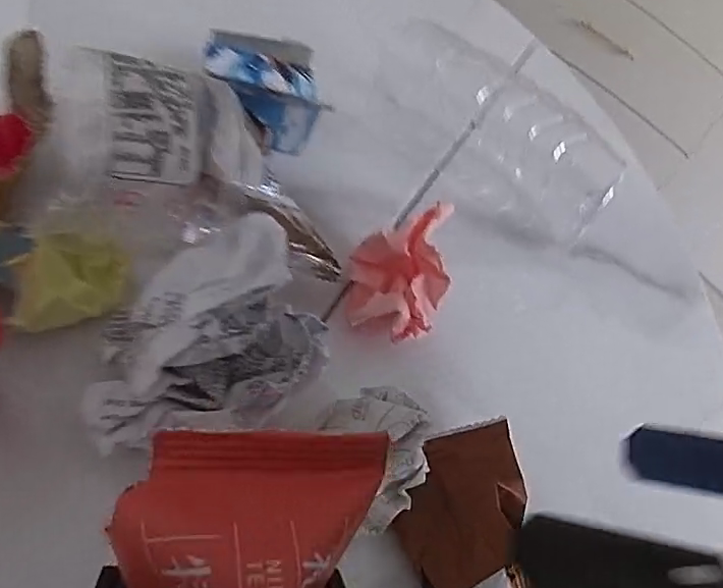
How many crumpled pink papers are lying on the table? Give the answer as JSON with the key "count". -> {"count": 1}
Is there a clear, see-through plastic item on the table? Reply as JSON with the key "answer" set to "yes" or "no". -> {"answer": "yes"}
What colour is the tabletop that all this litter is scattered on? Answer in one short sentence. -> The tabletop is white.
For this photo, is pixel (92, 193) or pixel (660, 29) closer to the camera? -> pixel (92, 193)
